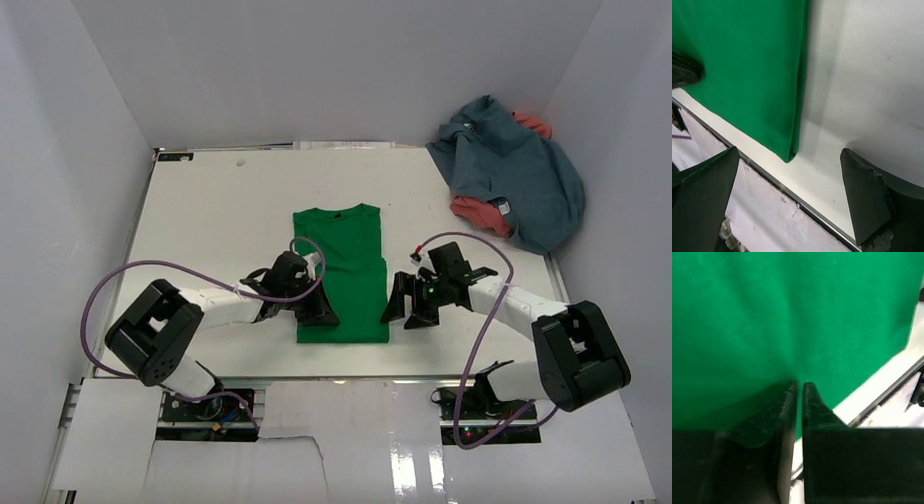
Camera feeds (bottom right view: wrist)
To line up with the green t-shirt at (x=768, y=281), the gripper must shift left.
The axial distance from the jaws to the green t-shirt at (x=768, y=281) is 1.4 cm.
